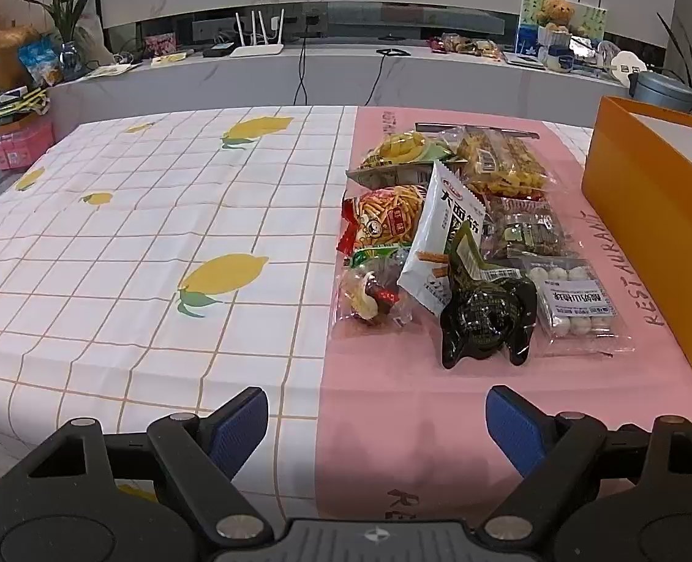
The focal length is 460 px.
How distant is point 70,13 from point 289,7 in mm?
957

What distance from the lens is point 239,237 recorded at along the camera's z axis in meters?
0.373

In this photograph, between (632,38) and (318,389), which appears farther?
(632,38)

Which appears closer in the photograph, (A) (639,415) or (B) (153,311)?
(A) (639,415)

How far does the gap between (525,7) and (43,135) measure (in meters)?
2.043

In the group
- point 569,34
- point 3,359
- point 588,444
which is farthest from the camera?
point 569,34

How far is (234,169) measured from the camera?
0.475m

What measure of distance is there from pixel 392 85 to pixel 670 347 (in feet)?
4.694

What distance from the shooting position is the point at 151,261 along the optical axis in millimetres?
350

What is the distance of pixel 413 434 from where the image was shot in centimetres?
22.7

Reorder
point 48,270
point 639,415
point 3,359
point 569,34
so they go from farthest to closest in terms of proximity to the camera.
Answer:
point 569,34 > point 48,270 > point 3,359 > point 639,415

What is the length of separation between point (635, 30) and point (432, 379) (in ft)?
6.499

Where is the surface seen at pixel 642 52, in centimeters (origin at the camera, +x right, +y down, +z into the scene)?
(125.0, -99.3, 147.7)

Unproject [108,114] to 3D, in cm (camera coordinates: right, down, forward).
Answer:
(-97.6, -67.2, 159.4)

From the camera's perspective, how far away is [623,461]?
0.082m

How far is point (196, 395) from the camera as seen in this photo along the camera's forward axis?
24.5 cm

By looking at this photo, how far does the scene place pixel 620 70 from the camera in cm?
137.3

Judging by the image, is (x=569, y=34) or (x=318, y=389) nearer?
(x=318, y=389)

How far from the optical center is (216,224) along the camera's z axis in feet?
1.281

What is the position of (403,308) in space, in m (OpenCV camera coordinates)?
(0.034, 0.016, 0.269)

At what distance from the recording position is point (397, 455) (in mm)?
218

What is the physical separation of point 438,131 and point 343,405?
42.6cm

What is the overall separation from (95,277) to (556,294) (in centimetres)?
35.1
